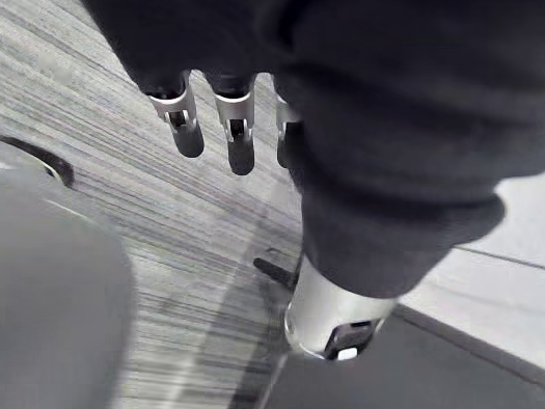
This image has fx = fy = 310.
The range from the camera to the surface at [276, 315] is 76.7 cm.
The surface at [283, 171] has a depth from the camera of 71.3 cm.
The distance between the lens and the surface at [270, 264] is 68.4 cm.
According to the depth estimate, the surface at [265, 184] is 69.5 cm from the camera.
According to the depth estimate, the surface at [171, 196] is 59.5 cm from the camera.
